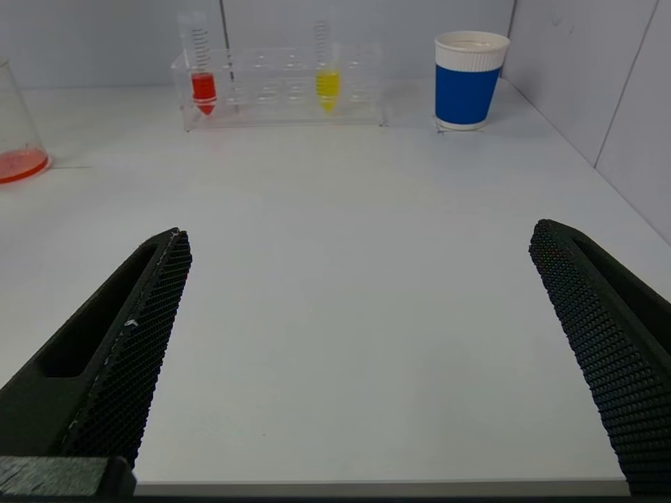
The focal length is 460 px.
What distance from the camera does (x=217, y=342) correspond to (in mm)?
282

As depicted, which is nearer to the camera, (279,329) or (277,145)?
(279,329)

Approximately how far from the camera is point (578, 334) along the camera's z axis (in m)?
0.103

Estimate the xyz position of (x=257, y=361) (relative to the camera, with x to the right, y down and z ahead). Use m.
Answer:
(-0.047, 0.066, 0.270)

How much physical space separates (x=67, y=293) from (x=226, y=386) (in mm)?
152

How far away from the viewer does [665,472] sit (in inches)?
2.96

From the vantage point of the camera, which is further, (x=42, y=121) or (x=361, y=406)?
(x=42, y=121)

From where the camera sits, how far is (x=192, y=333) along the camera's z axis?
288 mm

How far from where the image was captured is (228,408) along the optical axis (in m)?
0.245

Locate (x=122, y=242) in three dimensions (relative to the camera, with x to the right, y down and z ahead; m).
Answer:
(-0.174, -0.007, 0.367)

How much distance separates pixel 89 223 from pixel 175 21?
38.3cm

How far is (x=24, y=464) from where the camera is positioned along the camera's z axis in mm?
61

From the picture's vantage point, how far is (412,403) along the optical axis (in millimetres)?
247

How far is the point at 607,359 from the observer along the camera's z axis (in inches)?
3.58

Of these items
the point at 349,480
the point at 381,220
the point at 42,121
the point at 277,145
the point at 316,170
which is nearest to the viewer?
the point at 349,480

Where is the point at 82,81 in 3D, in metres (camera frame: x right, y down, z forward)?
(-0.383, -0.258, 0.681)

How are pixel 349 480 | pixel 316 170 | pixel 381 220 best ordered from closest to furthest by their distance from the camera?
1. pixel 349 480
2. pixel 381 220
3. pixel 316 170

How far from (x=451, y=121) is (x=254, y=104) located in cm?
23.2

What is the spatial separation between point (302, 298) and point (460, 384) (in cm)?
11.7

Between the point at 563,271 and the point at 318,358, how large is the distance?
18.5 centimetres

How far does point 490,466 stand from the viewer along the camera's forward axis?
0.718 ft

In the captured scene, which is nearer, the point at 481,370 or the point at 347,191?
the point at 481,370

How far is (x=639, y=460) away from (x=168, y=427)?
0.217 meters
